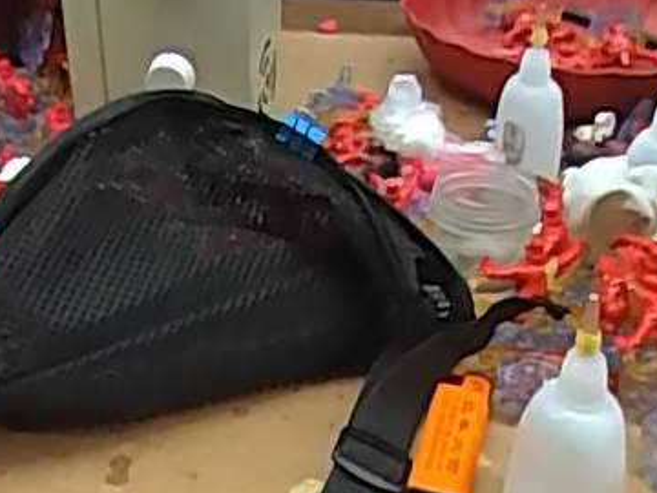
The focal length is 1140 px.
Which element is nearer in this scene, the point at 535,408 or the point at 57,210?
the point at 535,408

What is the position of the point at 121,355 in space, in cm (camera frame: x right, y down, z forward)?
(-8.5, 4.5, 46.4)

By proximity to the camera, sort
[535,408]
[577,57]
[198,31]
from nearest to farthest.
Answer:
[535,408] < [198,31] < [577,57]

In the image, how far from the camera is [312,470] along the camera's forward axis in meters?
0.466

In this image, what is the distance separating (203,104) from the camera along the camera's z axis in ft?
1.653

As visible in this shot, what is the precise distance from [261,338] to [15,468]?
118 mm

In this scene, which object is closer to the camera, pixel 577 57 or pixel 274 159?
pixel 274 159

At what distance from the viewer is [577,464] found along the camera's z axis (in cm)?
41.9

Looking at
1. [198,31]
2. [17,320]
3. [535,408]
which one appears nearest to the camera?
[535,408]

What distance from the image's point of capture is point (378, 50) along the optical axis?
35.69 inches

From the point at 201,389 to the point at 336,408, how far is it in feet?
0.197

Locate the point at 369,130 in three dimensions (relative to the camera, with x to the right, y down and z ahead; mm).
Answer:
(24, -70, 688)

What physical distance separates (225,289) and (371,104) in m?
0.261

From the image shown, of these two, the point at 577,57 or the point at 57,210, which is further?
the point at 577,57

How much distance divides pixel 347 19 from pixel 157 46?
0.331 metres

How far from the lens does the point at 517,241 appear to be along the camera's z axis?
0.589 metres

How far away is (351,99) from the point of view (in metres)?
0.731

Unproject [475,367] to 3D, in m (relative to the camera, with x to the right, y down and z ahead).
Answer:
(0.064, 0.053, 0.511)

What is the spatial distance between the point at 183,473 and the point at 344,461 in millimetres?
67

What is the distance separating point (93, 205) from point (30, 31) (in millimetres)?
305

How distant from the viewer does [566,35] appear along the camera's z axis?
867 mm

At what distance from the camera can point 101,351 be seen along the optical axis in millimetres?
458

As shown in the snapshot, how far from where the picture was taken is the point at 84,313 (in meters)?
0.466
